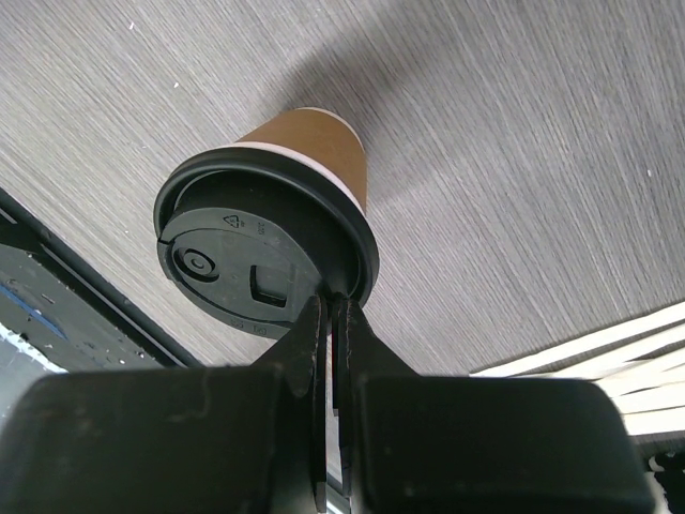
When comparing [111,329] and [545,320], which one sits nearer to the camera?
[545,320]

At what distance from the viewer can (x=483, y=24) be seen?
0.197 m

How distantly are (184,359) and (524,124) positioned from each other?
1.160ft

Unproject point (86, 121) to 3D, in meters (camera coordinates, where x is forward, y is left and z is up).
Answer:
(0.260, 0.162, 0.085)

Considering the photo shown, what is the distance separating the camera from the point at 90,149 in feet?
0.891

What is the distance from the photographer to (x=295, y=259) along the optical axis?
0.138 meters

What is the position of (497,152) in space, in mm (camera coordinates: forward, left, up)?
(232, -85, 58)

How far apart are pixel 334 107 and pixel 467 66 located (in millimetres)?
72

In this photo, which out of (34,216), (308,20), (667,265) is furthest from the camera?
(34,216)

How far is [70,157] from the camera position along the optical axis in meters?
0.278

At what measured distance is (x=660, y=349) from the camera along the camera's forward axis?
29.1 cm

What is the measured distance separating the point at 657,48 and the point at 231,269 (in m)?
0.215

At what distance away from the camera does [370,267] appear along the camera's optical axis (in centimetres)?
15.4

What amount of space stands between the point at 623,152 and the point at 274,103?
0.627ft

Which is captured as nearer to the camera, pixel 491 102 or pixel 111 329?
pixel 491 102

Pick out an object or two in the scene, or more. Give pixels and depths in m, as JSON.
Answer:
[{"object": "lidded coffee cup", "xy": [313, 146], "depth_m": 0.164}]

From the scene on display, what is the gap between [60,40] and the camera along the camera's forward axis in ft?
0.762

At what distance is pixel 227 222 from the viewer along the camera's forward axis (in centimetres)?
13.8
